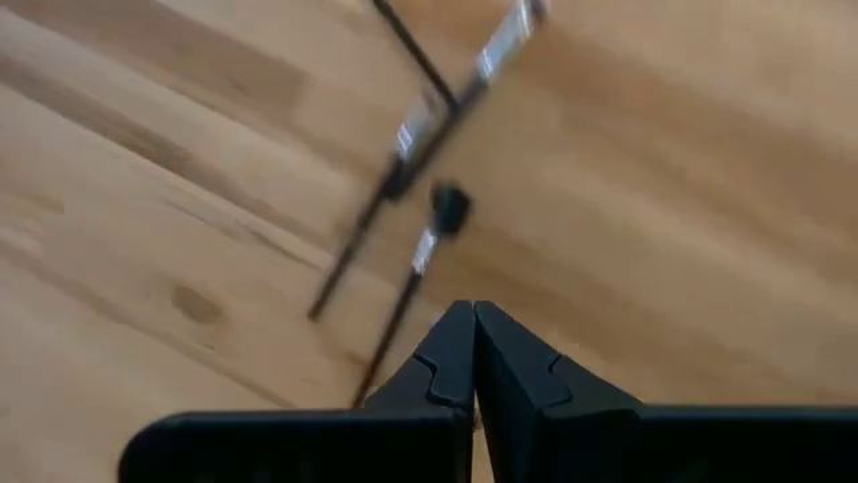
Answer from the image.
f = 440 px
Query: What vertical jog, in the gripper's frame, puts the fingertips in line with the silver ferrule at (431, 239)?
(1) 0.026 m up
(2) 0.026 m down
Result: (2) 0.026 m down
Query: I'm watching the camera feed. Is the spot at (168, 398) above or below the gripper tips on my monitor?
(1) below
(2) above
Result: (1) below
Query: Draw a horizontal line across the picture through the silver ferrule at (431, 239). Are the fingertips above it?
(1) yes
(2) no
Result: (2) no
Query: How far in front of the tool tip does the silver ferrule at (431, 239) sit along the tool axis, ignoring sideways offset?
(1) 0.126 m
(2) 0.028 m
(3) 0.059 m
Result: (1) 0.126 m
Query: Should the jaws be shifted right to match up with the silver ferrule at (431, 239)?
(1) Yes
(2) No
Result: (2) No
